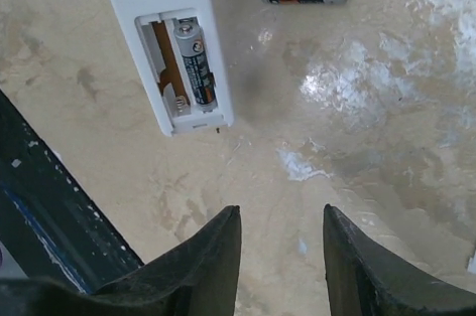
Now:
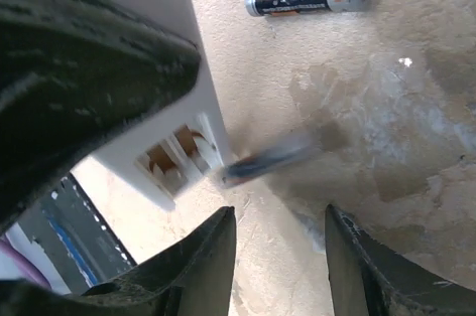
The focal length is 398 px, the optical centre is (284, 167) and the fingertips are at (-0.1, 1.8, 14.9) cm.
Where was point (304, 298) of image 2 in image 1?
[278, 221]
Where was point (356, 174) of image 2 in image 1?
[328, 116]
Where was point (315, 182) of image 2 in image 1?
[296, 125]
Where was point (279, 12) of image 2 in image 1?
[285, 0]
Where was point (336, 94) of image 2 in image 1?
[318, 59]
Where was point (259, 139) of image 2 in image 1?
[254, 94]
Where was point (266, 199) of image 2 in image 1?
[253, 142]
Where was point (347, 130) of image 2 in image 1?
[324, 84]
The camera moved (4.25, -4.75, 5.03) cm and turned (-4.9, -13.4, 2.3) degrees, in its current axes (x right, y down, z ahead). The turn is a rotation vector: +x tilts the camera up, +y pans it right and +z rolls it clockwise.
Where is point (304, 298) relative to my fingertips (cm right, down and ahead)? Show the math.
Same point in image 1: (278, 221)
Lens distortion: small
Corrected for the turn = (278, 221) rotated by (4.9, 13.4, -2.3) degrees = (374, 186)
Parallax in y = 186 - 298 = -112 px
Pixels from centre = 186 - 167 = 19 px
Depth = (focal length * move down - pixels from centre * move ahead) / parallax = (398 * (-4.75) - 19 * 5.03) / (-112) = (-1890.5 - 95.57) / (-112) = -1986.07 / (-112) = 17.7 cm
Right of the camera = (x - centre x) * depth / focal length = (304 - 284) * 17.7 / 398 = 0.9 cm
Down from the camera = (y - centre y) * depth / focal length = (298 - 167) * 17.7 / 398 = 5.8 cm
Offset = (right, down, depth) - fingertips = (0.9, 5.8, 17.7) - (-0.1, 1.8, 14.9) = (1.0, 4.0, 2.8) cm
Is that point where the fingertips would close? no
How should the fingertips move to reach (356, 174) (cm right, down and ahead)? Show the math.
Same point in image 1: (328, 116)
Lens distortion: small
Corrected for the turn = (328, 116) rotated by (4.9, 13.4, -2.3) degrees = (425, 73)
Parallax in y = 73 - 174 = -101 px
Pixels from centre = 73 - 167 = -94 px
Depth = (focal length * move down - pixels from centre * move ahead) / parallax = (398 * (-4.75) - (-94) * 5.03) / (-101) = (-1890.5 - (-472.82)) / (-101) = -1417.68 / (-101) = 14.0 cm
Right of the camera = (x - centre x) * depth / focal length = (356 - 284) * 14.0 / 398 = 2.5 cm
Down from the camera = (y - centre y) * depth / focal length = (174 - 167) * 14.0 / 398 = 0.2 cm
Offset = (right, down, depth) - fingertips = (2.5, 0.2, 14.0) - (-0.1, 1.8, 14.9) = (2.6, -1.6, -0.9) cm
Is that point where the fingertips would close? maybe
